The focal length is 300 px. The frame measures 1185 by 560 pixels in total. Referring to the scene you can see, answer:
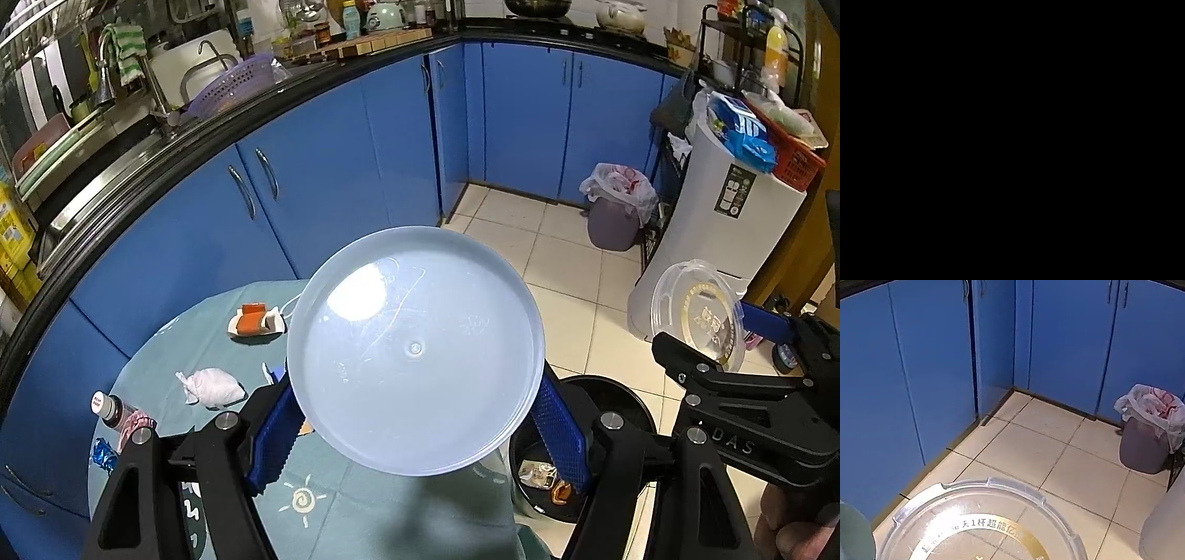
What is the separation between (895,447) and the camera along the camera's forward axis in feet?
3.016

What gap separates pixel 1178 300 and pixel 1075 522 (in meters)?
0.946

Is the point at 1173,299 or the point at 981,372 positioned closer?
the point at 1173,299

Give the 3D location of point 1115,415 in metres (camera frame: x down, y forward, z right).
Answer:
(-0.038, 1.395, 0.500)

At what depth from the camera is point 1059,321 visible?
1293mm

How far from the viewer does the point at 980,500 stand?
0.117 meters

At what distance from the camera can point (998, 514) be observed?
113 mm

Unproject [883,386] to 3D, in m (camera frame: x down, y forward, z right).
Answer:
(-0.109, 0.798, -0.364)

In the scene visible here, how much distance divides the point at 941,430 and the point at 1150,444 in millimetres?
827

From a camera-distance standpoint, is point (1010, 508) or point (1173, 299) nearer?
point (1010, 508)

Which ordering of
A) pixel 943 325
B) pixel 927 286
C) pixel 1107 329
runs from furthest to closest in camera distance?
pixel 1107 329, pixel 943 325, pixel 927 286

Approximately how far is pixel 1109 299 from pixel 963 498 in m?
1.216

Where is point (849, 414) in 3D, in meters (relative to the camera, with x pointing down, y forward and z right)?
(-0.033, 0.710, -0.427)

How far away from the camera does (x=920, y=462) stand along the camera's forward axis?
3.510ft

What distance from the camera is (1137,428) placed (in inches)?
44.04

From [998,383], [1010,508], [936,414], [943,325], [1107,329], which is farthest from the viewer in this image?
[998,383]

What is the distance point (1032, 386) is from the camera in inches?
61.84

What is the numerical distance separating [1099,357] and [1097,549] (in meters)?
0.813

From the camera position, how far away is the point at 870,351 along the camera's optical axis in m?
0.716

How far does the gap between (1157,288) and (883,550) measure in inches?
48.53

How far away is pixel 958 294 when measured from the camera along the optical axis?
3.199 ft

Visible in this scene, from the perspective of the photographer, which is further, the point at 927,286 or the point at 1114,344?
the point at 1114,344

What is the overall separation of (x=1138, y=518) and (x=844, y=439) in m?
1.029
